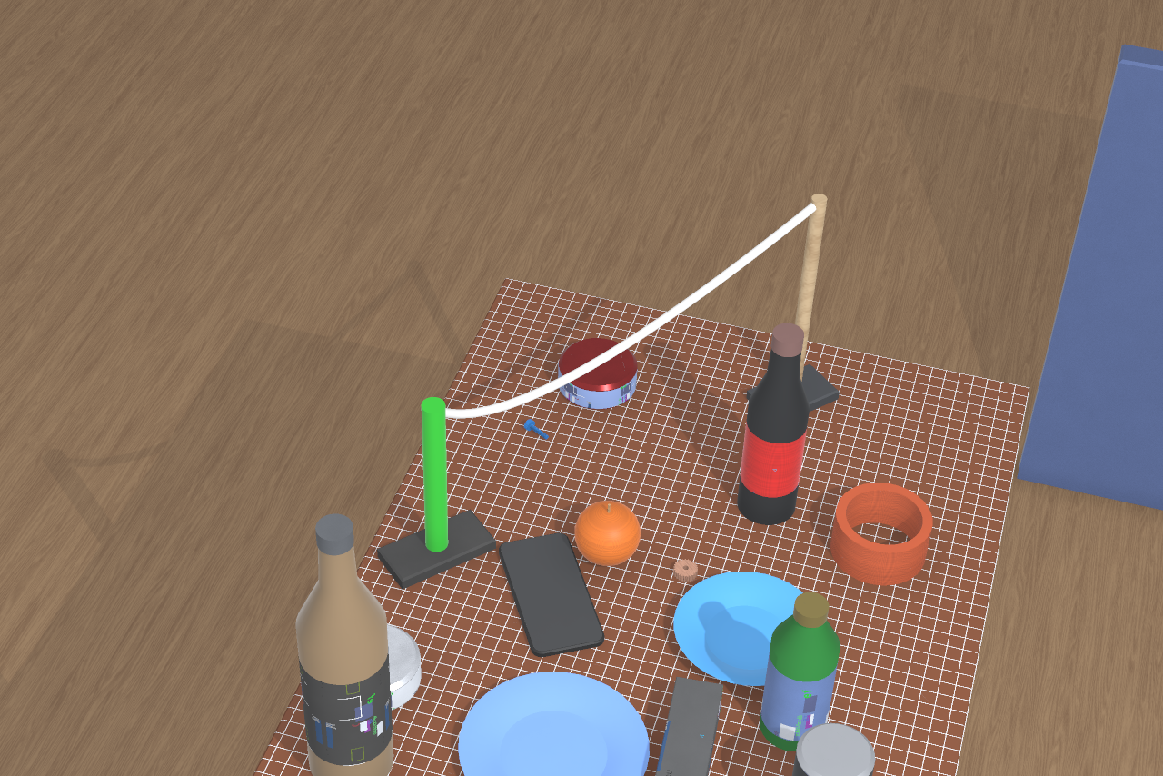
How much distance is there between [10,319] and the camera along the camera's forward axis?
3636 millimetres

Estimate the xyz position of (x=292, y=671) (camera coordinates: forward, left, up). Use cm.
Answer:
(306.1, 43.4, -42.6)

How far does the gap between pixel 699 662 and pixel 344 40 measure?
2.694 m

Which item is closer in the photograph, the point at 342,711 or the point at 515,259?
the point at 342,711

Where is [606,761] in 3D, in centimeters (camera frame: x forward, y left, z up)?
(183.8, -2.3, -33.6)

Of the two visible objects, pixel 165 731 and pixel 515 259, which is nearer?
pixel 165 731

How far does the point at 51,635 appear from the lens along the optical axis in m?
3.099

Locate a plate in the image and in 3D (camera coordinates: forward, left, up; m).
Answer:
(733,623), at (1.964, -0.147, -0.227)

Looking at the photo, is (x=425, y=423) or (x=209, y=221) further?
(x=209, y=221)

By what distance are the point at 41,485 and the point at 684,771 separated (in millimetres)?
1834

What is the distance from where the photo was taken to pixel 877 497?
2.050 meters

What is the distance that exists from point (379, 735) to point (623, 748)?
225mm

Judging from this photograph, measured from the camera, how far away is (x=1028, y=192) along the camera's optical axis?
4010 millimetres

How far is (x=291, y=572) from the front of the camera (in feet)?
10.530

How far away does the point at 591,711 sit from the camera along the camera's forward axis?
73.79 inches

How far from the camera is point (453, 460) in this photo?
2.124 m

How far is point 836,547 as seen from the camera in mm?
2023

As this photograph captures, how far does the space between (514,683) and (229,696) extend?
123.8cm

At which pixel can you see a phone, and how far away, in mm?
(551,595), 1978 mm
